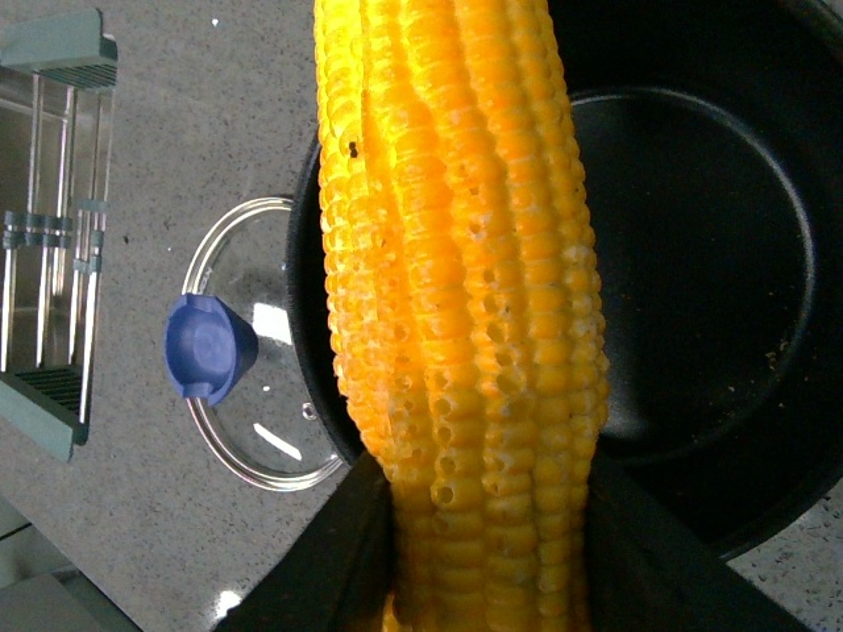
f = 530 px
Would a rightward motion of the gripper carry it away from the lid near [265, 431]?
Yes.

Which direction, right or left, gets the lid near [265, 431] over to the corn near [466, 323]?
Right.

Versus the corn near [466, 323], is the lid near [265, 431] closer or farther in camera depth?
Farther.

To place the lid near [265, 431] at the corn near [466, 323], would a person move it down or up in the picture?
Up.

